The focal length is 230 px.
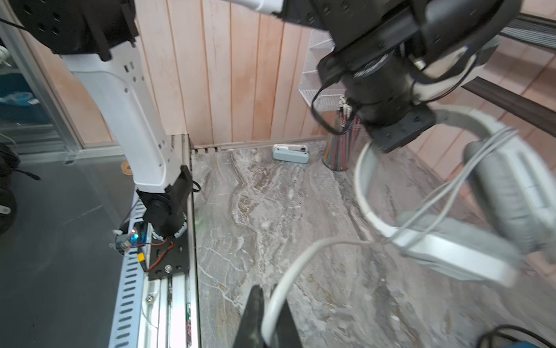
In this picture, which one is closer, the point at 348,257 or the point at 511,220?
the point at 511,220

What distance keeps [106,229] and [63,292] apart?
115mm

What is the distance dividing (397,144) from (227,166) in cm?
44.9

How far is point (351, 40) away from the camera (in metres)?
0.187

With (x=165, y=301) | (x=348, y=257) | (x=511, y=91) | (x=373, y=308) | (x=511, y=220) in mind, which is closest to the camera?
(x=511, y=220)

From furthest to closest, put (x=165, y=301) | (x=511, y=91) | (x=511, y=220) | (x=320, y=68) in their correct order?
(x=511, y=91) > (x=165, y=301) > (x=511, y=220) > (x=320, y=68)

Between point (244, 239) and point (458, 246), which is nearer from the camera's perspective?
point (458, 246)

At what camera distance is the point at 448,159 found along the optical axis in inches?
27.99

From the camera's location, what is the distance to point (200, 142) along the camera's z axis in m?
0.729

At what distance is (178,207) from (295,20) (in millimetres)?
316

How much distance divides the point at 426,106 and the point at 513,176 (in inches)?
3.96

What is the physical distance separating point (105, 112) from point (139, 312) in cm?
30.1

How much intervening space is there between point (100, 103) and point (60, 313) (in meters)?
0.331

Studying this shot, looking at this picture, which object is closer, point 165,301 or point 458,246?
point 458,246

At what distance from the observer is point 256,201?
1.814ft

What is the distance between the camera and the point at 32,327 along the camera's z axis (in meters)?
0.326

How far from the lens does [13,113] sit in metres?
0.610

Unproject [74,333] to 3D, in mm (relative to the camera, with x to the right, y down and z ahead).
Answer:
(-311, 228, 330)

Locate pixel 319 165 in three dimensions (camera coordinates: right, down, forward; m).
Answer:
(0.121, -0.025, 0.677)

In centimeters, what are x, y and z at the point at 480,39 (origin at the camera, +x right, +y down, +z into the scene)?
(15.6, -9.7, 18.2)

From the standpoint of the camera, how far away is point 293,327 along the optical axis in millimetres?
71

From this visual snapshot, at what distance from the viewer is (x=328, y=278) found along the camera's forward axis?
44.9 centimetres

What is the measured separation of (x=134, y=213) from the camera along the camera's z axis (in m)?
0.480
